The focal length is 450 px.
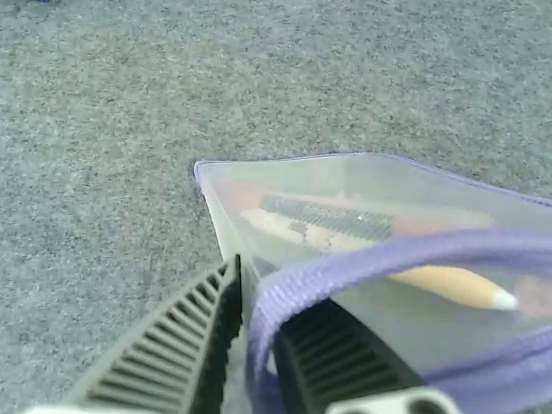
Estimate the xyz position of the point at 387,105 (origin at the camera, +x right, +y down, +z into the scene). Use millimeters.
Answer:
(81, -73, 324)

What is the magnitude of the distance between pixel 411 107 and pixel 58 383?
0.28 metres

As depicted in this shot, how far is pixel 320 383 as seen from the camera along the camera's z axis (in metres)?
0.09

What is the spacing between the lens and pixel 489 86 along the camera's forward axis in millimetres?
333

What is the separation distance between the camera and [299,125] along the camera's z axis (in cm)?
31.6

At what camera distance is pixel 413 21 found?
354 mm

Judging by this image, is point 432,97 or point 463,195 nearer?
point 463,195

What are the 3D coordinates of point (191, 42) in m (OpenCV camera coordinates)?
(-0.064, -0.124, 0.339)

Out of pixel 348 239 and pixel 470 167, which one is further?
pixel 470 167

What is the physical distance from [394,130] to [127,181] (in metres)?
0.18

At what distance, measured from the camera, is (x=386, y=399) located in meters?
0.08

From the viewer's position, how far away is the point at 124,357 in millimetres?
93

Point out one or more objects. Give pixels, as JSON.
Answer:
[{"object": "yellow pencil", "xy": [400, 276]}]

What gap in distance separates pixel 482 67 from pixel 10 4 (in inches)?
14.38

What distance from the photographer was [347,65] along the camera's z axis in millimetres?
337

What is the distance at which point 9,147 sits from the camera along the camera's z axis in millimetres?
301

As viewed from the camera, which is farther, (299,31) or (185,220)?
(299,31)
